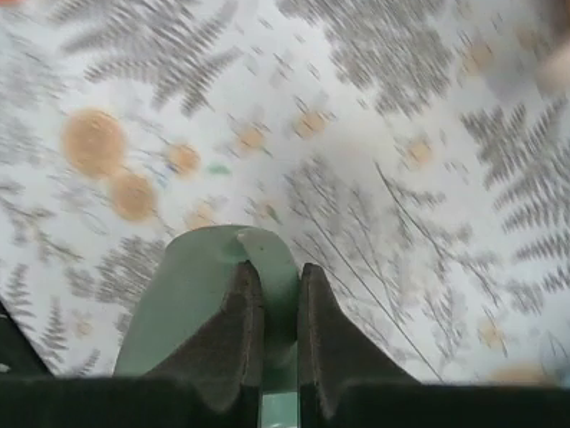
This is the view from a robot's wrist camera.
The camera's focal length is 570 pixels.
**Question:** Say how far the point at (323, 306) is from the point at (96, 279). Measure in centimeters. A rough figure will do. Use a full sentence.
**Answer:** The real-world distance between the point at (323, 306) and the point at (96, 279) is approximately 27cm.

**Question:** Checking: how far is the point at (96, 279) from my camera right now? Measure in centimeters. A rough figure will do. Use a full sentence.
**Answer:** From the lens, the point at (96, 279) is about 35cm away.

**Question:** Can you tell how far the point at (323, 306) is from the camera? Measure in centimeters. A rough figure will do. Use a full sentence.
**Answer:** Relative to the camera, the point at (323, 306) sits at a depth of 11cm.

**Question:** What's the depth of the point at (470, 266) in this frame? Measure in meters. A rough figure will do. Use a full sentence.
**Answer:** The distance between the lens and the point at (470, 266) is 0.31m.

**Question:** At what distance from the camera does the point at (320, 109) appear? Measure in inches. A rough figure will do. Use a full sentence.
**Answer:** The point at (320, 109) has a depth from the camera of 12in.

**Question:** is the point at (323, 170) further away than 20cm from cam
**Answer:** Yes.

